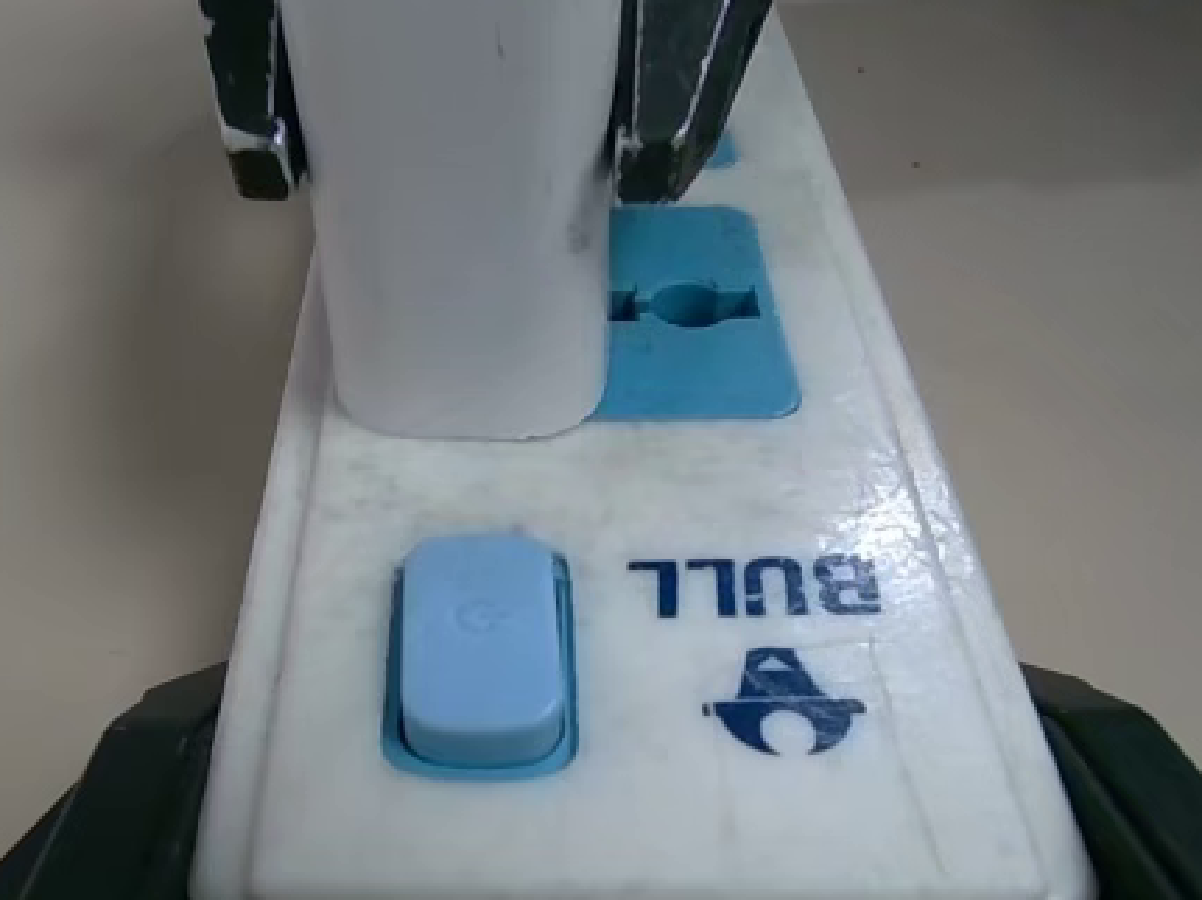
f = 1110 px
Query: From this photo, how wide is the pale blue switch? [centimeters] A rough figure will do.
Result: 1 cm
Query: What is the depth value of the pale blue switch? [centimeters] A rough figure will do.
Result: 7 cm
